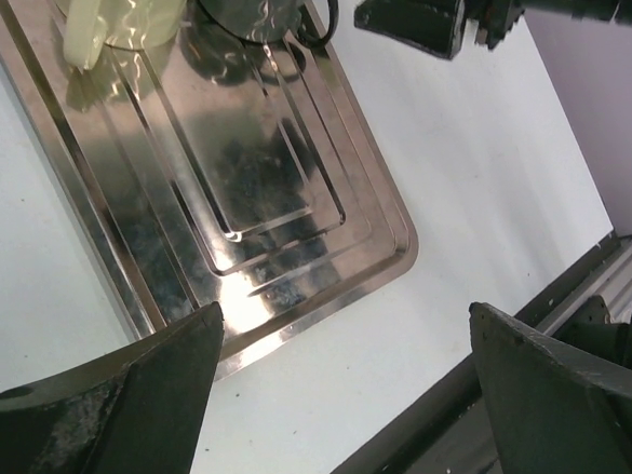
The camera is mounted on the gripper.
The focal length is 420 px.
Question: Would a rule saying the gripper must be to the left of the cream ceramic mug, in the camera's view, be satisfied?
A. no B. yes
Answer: A

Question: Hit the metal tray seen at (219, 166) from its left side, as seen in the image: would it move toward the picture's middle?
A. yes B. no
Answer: A

